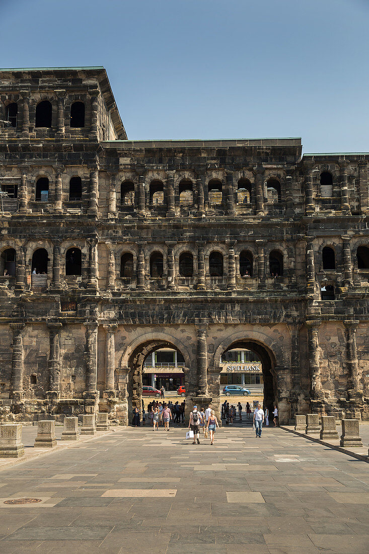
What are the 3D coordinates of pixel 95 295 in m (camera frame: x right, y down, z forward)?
(-5.40, 1.15, 34.09)

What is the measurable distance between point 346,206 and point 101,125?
16888mm

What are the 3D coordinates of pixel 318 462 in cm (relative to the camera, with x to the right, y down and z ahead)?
(462, 638, 1923)

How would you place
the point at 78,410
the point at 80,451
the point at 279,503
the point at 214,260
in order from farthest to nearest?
the point at 214,260
the point at 78,410
the point at 80,451
the point at 279,503

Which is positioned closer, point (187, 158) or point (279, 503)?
point (279, 503)

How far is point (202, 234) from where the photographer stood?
3556 cm

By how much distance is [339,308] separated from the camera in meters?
34.4

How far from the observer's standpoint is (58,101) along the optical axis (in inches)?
1438

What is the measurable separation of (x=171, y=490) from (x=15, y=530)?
4812 millimetres

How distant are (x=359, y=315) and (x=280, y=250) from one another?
6.30 metres

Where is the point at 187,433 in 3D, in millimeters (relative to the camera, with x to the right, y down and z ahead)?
(141, 7320, 26188)

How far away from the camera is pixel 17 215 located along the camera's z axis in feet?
115

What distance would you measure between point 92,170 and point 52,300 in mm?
8630

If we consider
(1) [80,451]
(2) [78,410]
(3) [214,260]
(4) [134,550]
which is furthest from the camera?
(3) [214,260]

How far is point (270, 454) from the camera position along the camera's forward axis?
21672 millimetres

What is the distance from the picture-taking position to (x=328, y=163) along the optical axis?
36031 millimetres

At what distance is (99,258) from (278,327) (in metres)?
12.1

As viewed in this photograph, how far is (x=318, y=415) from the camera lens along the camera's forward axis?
3091cm

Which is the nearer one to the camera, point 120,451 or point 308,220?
point 120,451

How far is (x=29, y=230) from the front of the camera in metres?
35.1

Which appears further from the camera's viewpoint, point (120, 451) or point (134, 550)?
point (120, 451)

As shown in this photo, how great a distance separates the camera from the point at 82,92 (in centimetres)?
3656

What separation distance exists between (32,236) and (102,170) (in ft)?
20.3
